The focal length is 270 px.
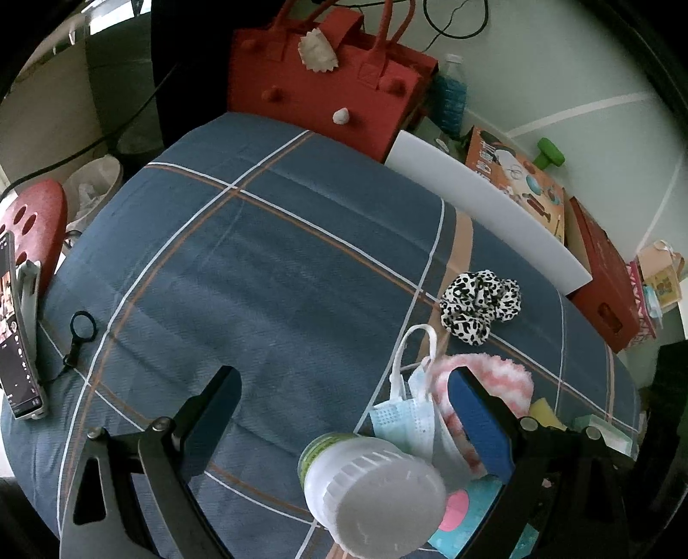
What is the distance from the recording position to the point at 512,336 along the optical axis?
9.56 inches

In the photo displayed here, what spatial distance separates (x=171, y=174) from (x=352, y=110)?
0.248 m

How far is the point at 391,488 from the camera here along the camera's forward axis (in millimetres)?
78

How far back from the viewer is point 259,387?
0.547 ft

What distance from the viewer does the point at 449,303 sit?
0.219m

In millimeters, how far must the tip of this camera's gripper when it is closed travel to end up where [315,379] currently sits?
57

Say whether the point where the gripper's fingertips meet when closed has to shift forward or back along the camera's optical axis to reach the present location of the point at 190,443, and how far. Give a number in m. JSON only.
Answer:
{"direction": "back", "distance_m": 0.068}

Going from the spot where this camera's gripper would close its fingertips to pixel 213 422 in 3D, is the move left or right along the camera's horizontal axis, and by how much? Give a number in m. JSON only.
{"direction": "left", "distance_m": 0.047}

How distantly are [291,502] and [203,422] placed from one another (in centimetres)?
12.2

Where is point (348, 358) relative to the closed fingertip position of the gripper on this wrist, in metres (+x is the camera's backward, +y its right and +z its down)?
(-0.060, 0.005, 0.012)

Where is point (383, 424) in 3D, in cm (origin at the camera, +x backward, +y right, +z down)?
(-15.5, 2.6, 8.4)

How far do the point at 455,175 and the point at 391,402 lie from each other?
298 mm

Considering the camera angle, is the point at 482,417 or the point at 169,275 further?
the point at 169,275

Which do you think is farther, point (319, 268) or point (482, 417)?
point (319, 268)

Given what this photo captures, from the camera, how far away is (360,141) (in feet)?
1.088

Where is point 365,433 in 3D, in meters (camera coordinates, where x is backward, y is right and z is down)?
(-0.174, 0.017, 0.100)

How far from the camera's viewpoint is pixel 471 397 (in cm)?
8.7

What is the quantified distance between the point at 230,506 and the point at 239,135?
14.66 inches

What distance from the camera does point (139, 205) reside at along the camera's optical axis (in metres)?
0.189

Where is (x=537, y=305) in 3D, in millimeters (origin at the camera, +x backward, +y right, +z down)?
(-278, 256, 14)

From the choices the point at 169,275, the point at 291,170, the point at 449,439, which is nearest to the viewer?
the point at 449,439

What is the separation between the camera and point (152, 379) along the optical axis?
0.144 meters

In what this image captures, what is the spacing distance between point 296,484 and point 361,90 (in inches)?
16.65

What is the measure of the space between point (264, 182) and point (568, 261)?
45.1 cm

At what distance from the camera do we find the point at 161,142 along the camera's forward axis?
322 millimetres

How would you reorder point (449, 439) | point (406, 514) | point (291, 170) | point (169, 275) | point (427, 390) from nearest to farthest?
point (406, 514)
point (449, 439)
point (427, 390)
point (169, 275)
point (291, 170)
